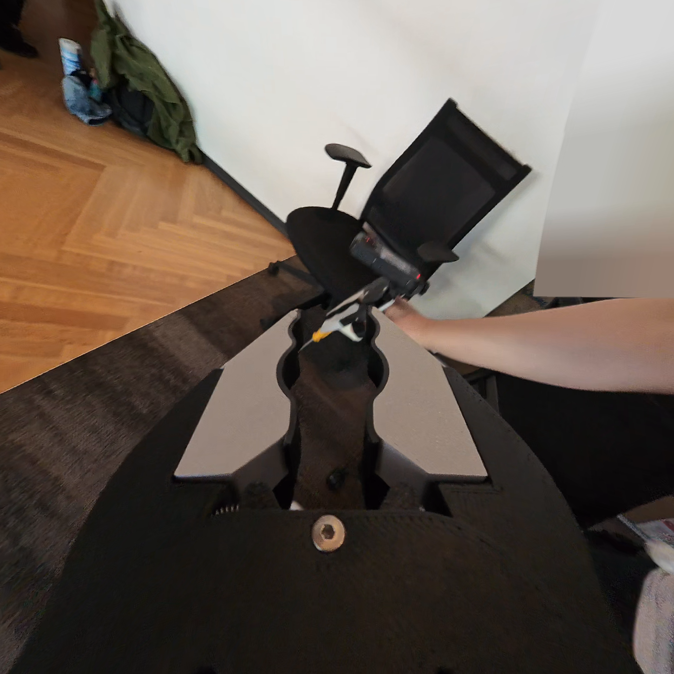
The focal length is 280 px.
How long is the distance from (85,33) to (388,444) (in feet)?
11.92

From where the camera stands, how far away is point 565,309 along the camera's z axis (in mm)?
328

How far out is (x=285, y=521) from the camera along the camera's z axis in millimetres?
52

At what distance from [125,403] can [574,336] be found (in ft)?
3.59

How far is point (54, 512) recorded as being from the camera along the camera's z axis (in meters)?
0.68

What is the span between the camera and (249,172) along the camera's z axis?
1.70m

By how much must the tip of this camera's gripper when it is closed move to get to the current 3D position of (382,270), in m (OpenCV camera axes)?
(0.066, -0.081, 0.254)

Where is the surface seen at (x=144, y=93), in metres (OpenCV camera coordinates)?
(-1.099, -1.387, 1.612)

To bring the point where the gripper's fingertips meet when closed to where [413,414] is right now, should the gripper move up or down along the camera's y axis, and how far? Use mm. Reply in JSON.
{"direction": "down", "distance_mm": 36}

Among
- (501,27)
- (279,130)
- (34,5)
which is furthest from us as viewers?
(34,5)

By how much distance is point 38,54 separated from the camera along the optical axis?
66.59 inches

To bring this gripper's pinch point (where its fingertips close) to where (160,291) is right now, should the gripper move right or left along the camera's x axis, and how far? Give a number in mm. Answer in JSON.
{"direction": "left", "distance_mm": 717}

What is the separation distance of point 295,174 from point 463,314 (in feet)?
3.93

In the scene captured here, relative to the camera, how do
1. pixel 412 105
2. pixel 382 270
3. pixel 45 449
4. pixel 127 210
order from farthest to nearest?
pixel 127 210
pixel 412 105
pixel 45 449
pixel 382 270

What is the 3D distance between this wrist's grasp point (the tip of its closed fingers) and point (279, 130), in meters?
1.74

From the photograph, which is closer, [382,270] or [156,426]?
[156,426]

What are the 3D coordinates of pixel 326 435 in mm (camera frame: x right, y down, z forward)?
(-43, 400, 1144)

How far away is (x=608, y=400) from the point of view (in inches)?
18.74

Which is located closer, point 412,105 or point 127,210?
point 412,105

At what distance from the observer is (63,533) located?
2.198 feet

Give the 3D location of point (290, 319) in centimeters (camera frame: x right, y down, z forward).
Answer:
(-2.0, -0.7, 12.1)

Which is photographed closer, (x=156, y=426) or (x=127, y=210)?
(x=156, y=426)

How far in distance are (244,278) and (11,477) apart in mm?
1027

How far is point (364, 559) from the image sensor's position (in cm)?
4.7

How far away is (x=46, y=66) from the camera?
65.76 inches

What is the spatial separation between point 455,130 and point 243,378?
4.575 ft

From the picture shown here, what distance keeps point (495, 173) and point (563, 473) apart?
1.03 m
